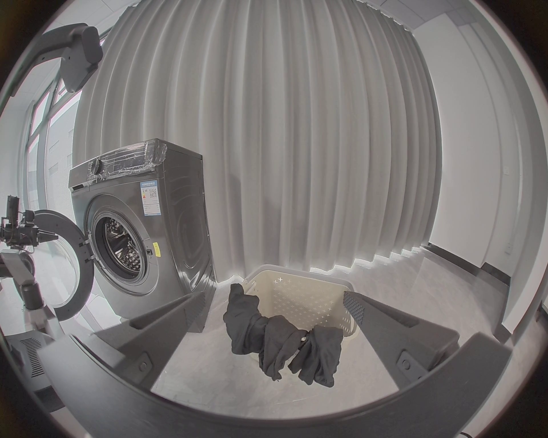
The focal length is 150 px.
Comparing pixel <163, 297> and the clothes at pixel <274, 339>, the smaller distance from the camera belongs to the clothes at pixel <274, 339>.
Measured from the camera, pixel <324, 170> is 35 inches away.
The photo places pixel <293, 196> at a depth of 36 inches.
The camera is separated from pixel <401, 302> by 27 inches.
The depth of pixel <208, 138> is 28 inches.
